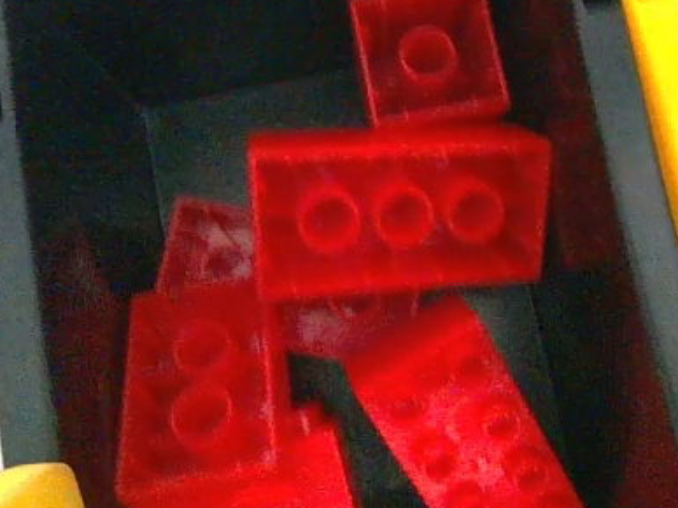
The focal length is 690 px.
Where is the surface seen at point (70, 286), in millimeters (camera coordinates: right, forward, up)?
(-51, 134, -6)

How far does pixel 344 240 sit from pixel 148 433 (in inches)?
2.20

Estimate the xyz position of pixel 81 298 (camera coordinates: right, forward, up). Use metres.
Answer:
(-0.050, 0.137, -0.009)

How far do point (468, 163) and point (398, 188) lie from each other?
0.02 m

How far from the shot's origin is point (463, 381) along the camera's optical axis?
15.1cm

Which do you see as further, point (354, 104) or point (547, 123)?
point (354, 104)

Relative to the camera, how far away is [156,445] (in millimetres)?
142

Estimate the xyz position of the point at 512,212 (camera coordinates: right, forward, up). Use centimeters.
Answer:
(3.8, 15.0, 0.9)

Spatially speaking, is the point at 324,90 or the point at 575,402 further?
the point at 324,90

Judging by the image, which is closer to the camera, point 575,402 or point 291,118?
point 575,402

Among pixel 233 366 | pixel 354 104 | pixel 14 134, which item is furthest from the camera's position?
pixel 354 104

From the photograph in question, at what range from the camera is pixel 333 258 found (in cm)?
14.7

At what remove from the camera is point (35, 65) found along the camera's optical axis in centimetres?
13.5

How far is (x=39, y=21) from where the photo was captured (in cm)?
13.9

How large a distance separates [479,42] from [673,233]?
0.07 m

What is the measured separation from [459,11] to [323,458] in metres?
0.11

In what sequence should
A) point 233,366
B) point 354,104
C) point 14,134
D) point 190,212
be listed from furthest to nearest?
point 354,104 → point 190,212 → point 233,366 → point 14,134

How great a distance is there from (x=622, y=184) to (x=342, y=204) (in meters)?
0.06

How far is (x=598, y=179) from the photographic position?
4.81 inches

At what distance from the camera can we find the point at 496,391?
0.15m

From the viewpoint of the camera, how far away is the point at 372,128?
0.505ft

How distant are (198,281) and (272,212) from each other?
40mm

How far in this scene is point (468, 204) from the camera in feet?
0.49
